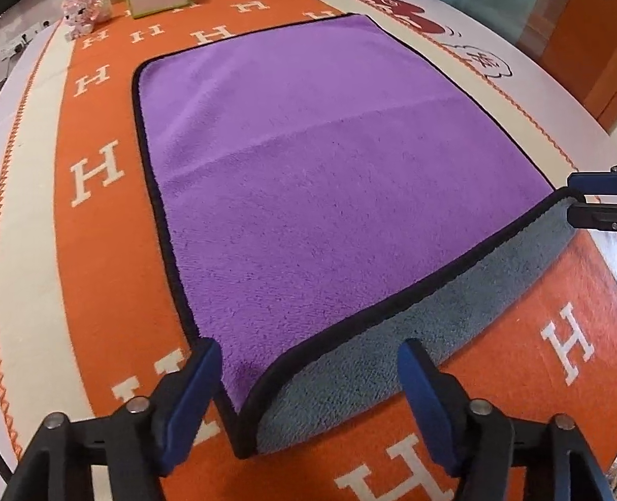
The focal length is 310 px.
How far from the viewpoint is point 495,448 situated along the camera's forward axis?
52 millimetres

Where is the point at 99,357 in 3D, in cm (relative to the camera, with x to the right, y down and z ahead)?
(-10.9, 5.5, 13.0)

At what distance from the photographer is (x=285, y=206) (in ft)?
0.570

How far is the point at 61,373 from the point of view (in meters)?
0.122

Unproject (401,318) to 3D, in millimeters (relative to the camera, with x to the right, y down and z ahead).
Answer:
(42, 30, 133)

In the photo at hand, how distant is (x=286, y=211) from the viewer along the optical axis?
0.172m

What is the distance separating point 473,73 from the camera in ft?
0.947

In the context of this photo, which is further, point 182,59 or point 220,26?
point 220,26

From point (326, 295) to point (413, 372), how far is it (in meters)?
0.066

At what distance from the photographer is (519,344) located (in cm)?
14.7

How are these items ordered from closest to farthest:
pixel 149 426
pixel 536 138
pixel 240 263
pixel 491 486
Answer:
1. pixel 491 486
2. pixel 149 426
3. pixel 240 263
4. pixel 536 138

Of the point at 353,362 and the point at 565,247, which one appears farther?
the point at 565,247

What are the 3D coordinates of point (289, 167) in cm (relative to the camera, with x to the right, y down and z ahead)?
(-1.2, -5.1, 18.7)

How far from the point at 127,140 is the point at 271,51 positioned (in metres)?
0.159

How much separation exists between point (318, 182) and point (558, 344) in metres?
0.188

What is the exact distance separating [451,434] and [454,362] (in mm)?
91

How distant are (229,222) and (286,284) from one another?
47 mm

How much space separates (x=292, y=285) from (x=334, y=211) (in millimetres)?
50

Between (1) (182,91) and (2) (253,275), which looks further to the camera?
(1) (182,91)

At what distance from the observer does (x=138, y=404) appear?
0.227ft

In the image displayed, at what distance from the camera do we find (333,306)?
0.149m

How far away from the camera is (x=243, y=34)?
27.7 cm

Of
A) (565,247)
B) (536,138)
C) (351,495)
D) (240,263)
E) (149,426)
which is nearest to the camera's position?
(149,426)
